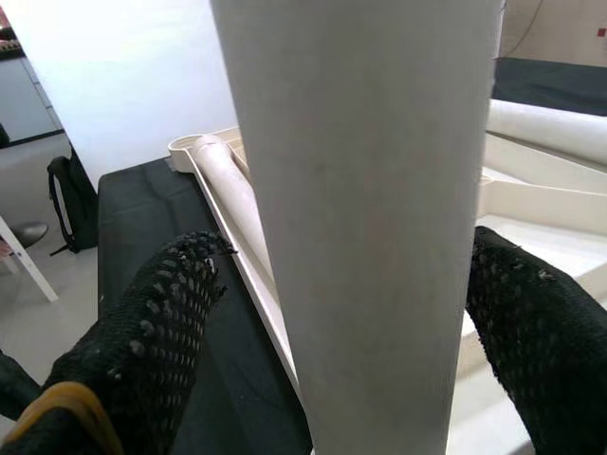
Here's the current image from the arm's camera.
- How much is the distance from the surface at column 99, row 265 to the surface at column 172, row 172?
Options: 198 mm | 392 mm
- 198 mm
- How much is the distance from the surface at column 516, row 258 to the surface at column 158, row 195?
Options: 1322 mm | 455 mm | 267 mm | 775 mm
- 455 mm
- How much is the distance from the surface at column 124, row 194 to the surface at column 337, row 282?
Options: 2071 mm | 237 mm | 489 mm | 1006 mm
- 489 mm
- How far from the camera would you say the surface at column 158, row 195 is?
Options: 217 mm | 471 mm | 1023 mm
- 471 mm
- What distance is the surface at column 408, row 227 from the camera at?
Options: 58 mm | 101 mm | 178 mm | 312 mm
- 58 mm
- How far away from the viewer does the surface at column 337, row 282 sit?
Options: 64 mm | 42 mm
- 64 mm
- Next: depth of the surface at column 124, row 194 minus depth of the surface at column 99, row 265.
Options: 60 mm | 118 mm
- 118 mm
